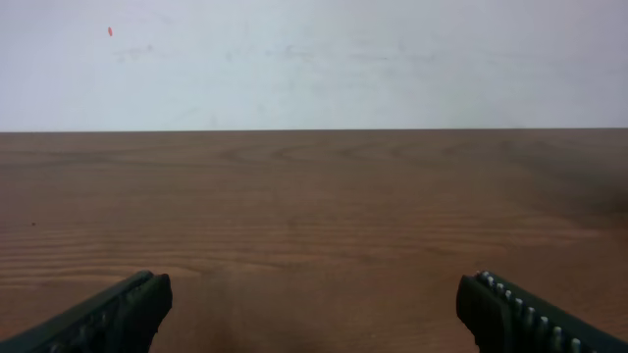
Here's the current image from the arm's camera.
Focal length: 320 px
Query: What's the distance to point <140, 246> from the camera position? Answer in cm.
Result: 33.1 centimeters
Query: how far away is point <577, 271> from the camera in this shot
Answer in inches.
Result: 13.4 inches
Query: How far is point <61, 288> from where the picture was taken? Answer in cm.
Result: 28.1 centimeters
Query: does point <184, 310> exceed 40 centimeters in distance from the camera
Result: no
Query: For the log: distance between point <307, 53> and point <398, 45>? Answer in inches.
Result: 6.5 inches
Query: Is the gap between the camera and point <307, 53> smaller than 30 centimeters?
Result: no
